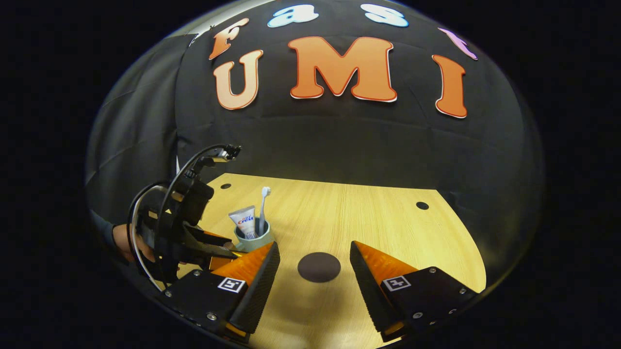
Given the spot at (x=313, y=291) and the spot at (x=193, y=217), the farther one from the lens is the spot at (x=313, y=291).
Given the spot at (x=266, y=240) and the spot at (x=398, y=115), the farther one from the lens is the spot at (x=398, y=115).
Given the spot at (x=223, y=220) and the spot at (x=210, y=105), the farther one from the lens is the spot at (x=210, y=105).
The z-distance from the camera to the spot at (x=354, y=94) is 46.6 cm.
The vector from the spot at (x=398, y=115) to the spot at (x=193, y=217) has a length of 64.6 cm.
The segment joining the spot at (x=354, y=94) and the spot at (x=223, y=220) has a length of 70.2 cm.
